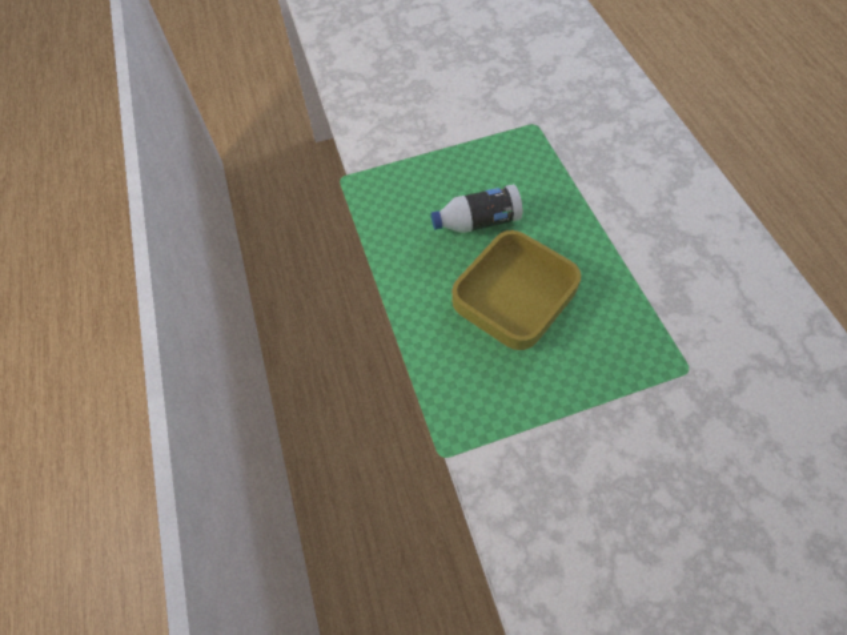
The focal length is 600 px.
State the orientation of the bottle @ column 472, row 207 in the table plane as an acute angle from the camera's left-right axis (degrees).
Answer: Roughly 14 degrees
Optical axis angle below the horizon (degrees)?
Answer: Roughly 60 degrees
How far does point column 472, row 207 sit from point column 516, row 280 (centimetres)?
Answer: Roughly 13.8cm
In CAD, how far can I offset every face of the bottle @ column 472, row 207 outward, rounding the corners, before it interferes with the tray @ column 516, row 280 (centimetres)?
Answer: Roughly 2.5cm
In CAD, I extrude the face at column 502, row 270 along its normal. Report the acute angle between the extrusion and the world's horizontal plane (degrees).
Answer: Roughly 90 degrees
